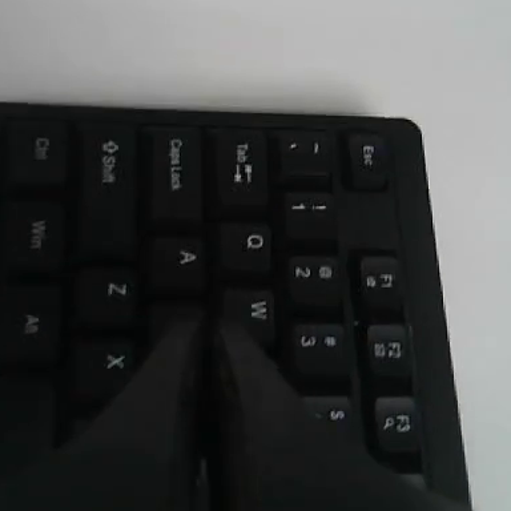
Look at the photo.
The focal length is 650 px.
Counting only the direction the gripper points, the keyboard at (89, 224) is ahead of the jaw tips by 2.5 in.
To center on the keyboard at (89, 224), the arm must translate left.
